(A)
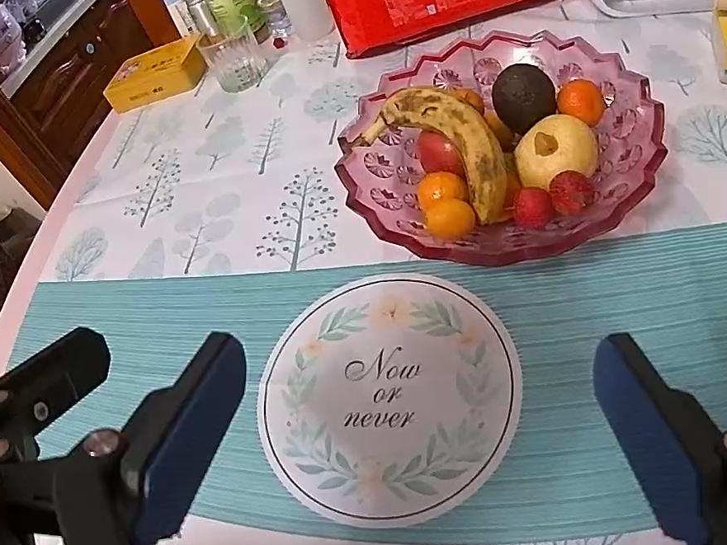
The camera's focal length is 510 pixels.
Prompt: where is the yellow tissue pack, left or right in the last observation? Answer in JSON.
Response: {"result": "left"}

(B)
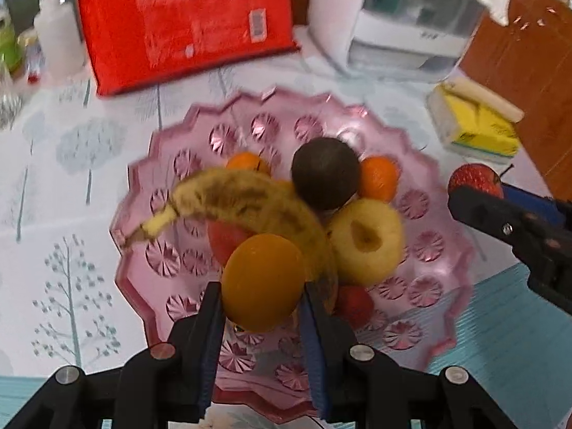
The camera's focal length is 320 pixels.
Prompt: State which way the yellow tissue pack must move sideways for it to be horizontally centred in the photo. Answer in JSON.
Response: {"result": "left"}

